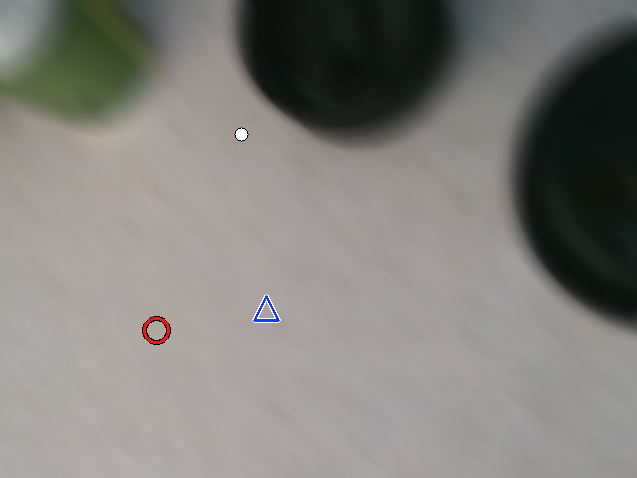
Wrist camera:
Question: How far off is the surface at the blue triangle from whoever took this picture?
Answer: 34.9 cm

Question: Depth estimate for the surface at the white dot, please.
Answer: 37.1 cm

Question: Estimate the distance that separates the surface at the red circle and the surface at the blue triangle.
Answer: 6.3 cm

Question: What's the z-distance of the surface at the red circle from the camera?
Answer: 36.5 cm

